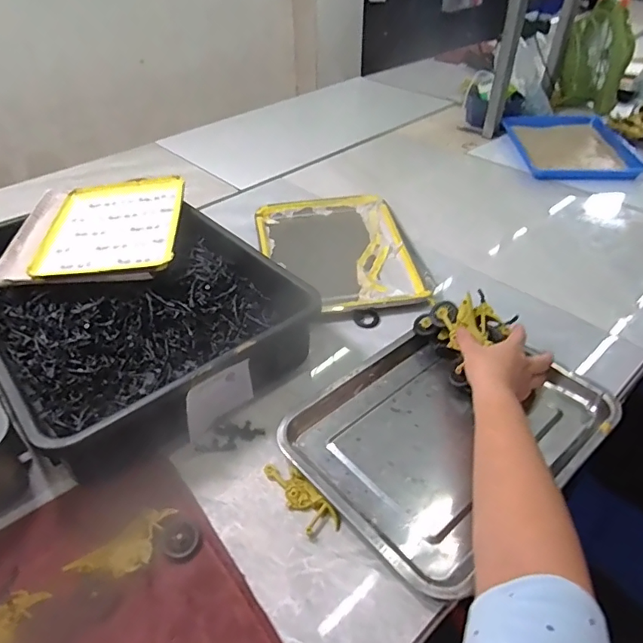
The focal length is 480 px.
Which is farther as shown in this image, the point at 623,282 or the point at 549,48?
the point at 549,48

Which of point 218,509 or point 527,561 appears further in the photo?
point 218,509

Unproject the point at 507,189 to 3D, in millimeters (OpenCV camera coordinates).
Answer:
(424, -300, 1120)

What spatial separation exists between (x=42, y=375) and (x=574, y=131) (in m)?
1.356

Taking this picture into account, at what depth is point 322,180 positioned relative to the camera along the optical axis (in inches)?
44.99

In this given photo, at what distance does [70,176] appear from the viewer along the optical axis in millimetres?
1170

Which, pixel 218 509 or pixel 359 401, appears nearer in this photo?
pixel 218 509

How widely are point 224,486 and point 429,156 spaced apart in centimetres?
100.0

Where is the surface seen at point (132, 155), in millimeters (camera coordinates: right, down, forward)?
(-489, -427, 1237)

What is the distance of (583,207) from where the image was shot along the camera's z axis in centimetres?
103.6

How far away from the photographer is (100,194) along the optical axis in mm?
840

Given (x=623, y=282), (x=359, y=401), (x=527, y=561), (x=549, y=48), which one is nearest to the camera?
(x=527, y=561)

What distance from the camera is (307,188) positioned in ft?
3.616

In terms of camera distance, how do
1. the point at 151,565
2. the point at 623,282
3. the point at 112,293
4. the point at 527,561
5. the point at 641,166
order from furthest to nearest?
the point at 641,166 > the point at 623,282 > the point at 112,293 > the point at 151,565 > the point at 527,561

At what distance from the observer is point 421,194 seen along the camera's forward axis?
112.9 cm

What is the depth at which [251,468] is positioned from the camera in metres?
0.533

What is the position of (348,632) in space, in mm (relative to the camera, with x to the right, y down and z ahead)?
(24, 275, 419)

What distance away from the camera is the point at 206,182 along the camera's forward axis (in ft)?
3.845

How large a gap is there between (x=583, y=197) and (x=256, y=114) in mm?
998

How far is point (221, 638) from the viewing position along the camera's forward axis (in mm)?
400

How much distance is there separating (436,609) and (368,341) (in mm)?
366

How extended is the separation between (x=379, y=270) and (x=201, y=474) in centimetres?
46.4

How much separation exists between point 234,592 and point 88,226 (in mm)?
603
